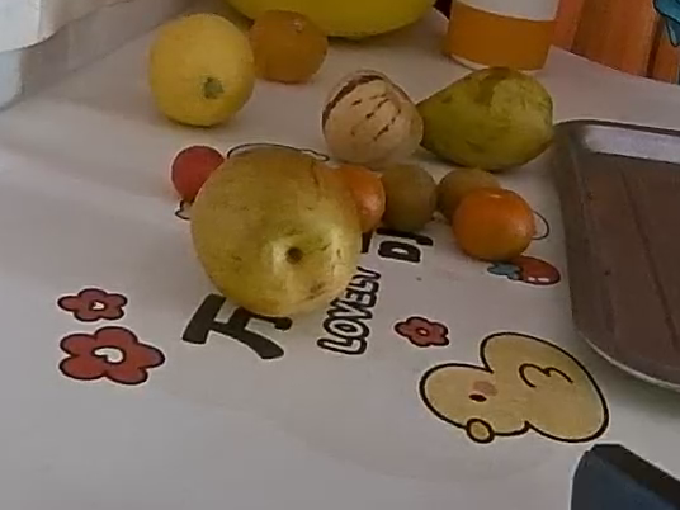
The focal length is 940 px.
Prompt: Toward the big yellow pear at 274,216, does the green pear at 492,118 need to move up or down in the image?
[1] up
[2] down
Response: [2] down

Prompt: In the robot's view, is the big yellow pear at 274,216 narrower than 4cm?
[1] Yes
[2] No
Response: [2] No

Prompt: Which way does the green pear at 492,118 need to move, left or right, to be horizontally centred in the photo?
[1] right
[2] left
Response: [2] left

